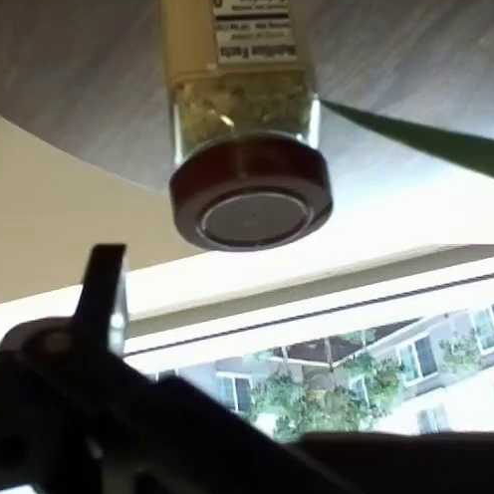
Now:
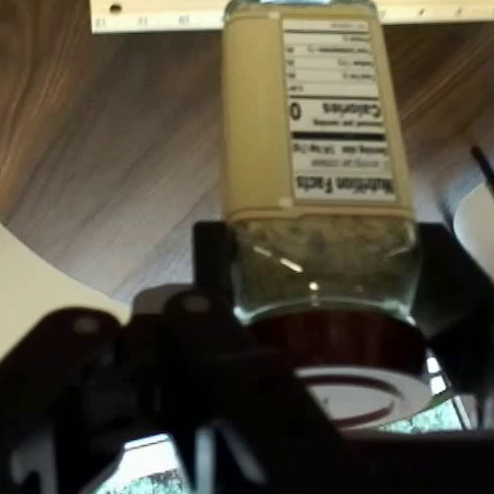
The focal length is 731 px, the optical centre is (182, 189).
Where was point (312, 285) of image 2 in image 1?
moved
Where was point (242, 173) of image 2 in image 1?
moved
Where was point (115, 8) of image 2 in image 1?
out of view
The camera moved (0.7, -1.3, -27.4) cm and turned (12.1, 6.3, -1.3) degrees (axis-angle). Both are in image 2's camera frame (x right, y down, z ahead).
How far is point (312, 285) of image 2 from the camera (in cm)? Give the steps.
Same point in image 1: it moved, so can't triangulate
Estimated depth ≈ 15.2 cm
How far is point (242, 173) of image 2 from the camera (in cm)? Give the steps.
Same point in image 1: it moved, so can't triangulate
Estimated depth ≈ 16.3 cm
